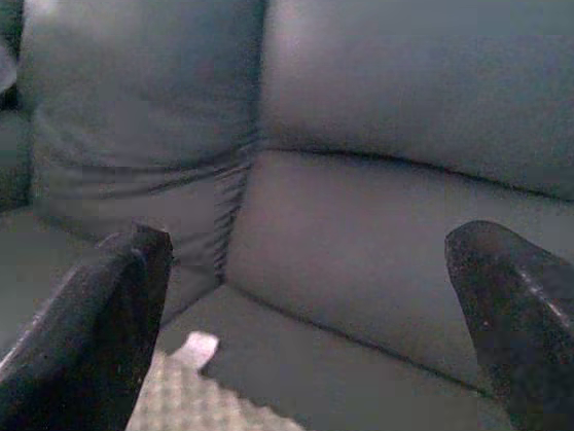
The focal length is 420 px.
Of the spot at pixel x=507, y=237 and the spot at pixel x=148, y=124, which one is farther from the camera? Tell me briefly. Farther: the spot at pixel x=148, y=124
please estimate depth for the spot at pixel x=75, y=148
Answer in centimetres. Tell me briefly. 79.0 cm, roughly.
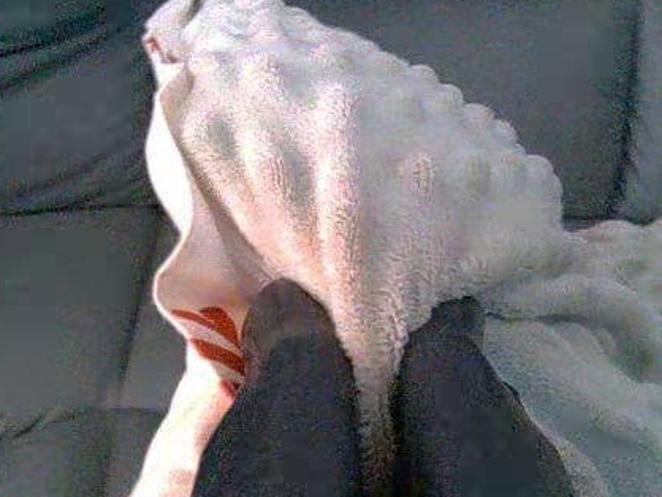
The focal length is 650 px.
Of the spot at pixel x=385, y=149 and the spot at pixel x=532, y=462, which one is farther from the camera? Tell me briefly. Farther: the spot at pixel x=385, y=149
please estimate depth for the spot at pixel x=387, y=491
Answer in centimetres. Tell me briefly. 7.2 cm, roughly.
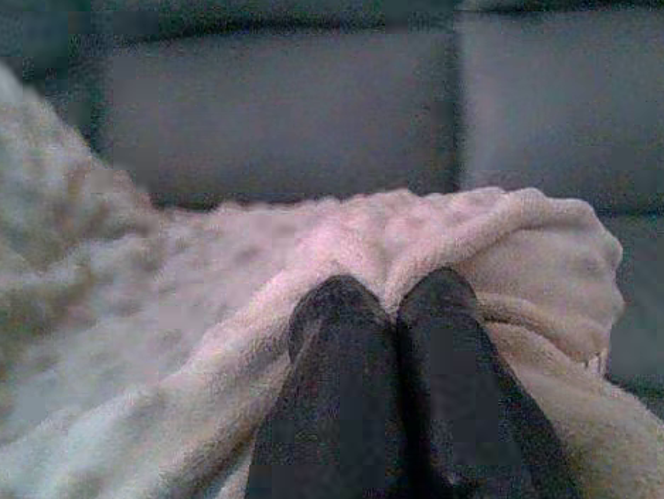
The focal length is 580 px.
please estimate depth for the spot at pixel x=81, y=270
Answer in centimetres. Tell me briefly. 17.8 cm, roughly.
